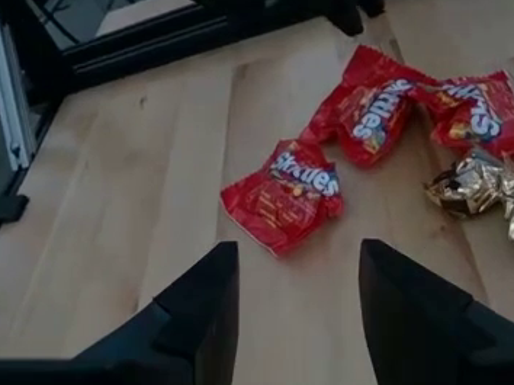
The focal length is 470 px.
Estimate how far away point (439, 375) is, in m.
0.067
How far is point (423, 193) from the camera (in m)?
0.261
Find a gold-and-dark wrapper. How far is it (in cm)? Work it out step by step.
Position in the image: (463, 191)
Edge pixels: (443, 207), (501, 163)
Apparent span = √((501 − 443)² + (207 − 163)²) = 73 px
Actual span ≈ 3.5 cm
Distance = focal length × actual span / apparent span = 470 × 3.5 / 73 = 22.5 cm
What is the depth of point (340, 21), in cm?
28.6
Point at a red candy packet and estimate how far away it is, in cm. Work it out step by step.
Position in the image: (279, 202)
Edge pixels: (247, 231), (329, 162)
Apparent span = √((329 − 247)² + (231 − 162)²) = 107 px
Actual span ≈ 6.4 cm
Distance = focal length × actual span / apparent span = 470 × 6.4 / 107 = 28.1 cm
